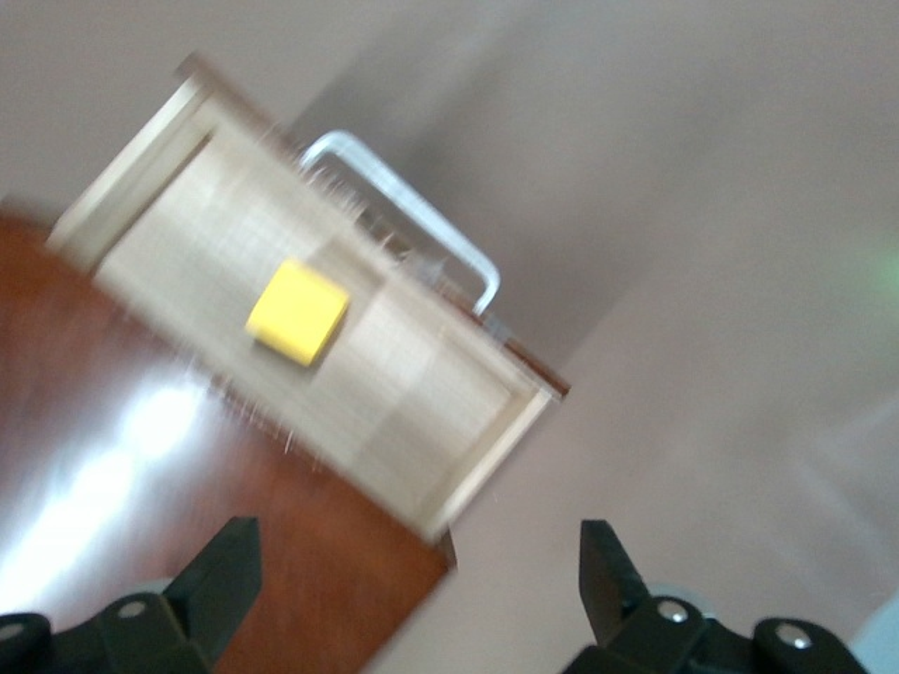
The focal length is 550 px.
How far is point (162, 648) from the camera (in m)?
0.089
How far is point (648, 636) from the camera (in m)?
0.097
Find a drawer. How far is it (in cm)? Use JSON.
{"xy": [423, 407], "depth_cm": 43.5}
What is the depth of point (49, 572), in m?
0.318
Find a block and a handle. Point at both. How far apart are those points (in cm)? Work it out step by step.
Block: pixel (298, 313), depth ≈ 37.0 cm
Handle: pixel (423, 214), depth ≈ 53.6 cm
Gap across the image ≈ 13.1 cm
Depth gap = 53.6 − 37.0 = 16.6 cm
Distance = √(gap across the image² + depth gap²) = √(13.1² + 16.6²) = 21.1 cm
